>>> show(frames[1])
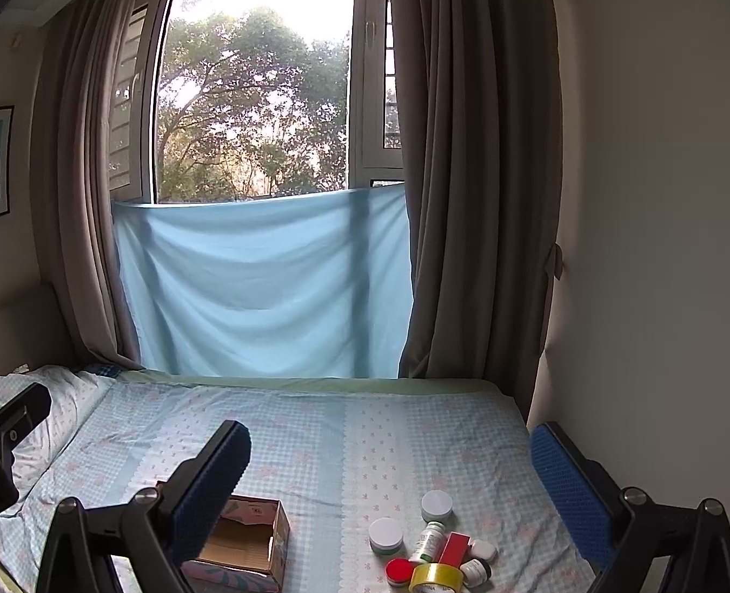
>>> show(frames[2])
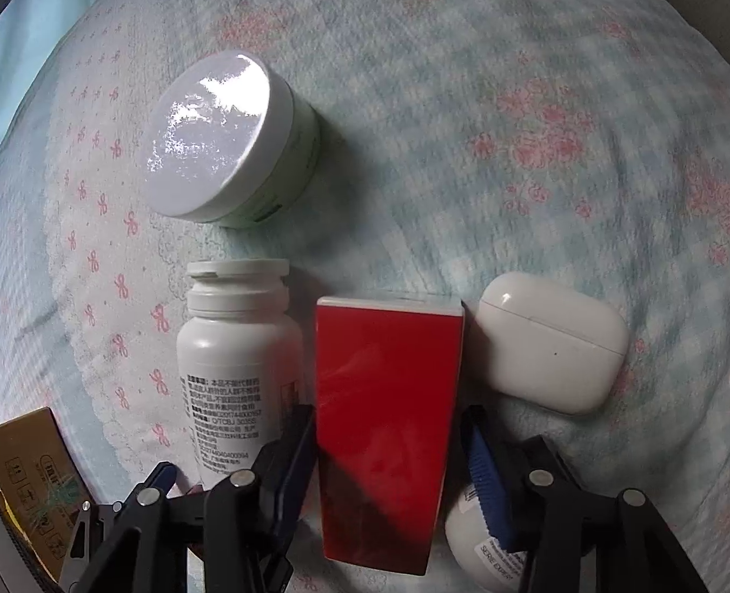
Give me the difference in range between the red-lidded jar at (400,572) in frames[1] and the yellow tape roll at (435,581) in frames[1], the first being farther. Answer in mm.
The red-lidded jar at (400,572) in frames[1] is farther by 63 mm.
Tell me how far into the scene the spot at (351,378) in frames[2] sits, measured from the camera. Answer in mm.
About 92 mm from the camera.
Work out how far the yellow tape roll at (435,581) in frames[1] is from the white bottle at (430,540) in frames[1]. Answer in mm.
My estimate is 119 mm.
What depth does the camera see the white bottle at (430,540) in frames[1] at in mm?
The white bottle at (430,540) in frames[1] sits about 508 mm away.
